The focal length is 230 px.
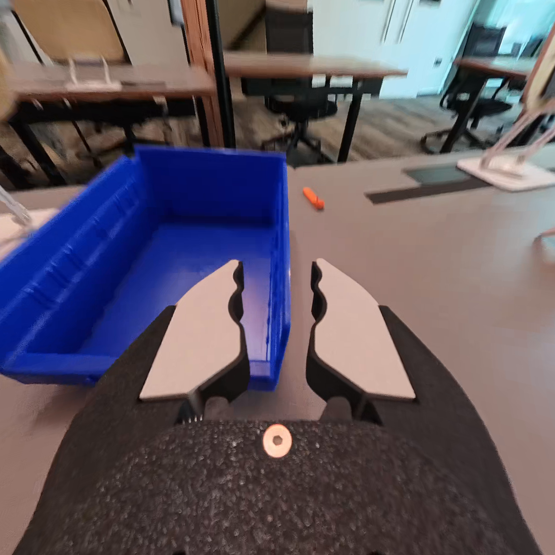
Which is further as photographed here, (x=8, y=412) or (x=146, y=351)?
(x=8, y=412)

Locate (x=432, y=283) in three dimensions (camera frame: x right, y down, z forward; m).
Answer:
(0.215, 0.008, 0.324)

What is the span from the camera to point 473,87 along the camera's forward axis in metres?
2.255

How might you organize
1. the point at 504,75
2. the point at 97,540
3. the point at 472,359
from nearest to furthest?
the point at 97,540
the point at 472,359
the point at 504,75

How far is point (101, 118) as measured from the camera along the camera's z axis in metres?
1.277

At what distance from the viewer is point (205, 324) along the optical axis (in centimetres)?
8.4

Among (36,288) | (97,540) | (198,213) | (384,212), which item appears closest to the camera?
(97,540)

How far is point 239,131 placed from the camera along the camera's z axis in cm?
281.3

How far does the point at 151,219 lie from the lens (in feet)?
1.163

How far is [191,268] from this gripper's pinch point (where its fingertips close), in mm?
206

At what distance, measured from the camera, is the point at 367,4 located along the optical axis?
11.512 feet

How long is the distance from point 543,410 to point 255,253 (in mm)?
344

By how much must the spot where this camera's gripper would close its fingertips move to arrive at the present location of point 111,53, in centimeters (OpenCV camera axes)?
(-82.4, -110.4, 101.3)

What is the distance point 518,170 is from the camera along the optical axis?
0.617 metres

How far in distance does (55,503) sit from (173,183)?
0.381 m

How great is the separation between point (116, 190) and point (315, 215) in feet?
0.982

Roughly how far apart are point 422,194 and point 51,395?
0.665 meters

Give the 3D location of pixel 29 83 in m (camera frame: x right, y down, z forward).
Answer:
(-1.196, -0.936, 1.125)

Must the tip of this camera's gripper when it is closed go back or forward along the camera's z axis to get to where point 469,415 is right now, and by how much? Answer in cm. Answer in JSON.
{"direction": "back", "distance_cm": 8.6}

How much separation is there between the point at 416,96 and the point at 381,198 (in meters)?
5.925

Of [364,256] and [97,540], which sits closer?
[97,540]

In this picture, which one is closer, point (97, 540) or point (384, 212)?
point (97, 540)

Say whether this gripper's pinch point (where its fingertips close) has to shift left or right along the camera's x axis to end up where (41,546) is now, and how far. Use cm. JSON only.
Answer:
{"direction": "left", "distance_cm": 4.0}

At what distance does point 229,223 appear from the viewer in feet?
1.274

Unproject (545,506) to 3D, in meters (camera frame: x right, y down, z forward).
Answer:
(0.197, 0.168, 0.171)

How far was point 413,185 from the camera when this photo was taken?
0.543 m

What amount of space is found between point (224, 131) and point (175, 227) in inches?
46.44
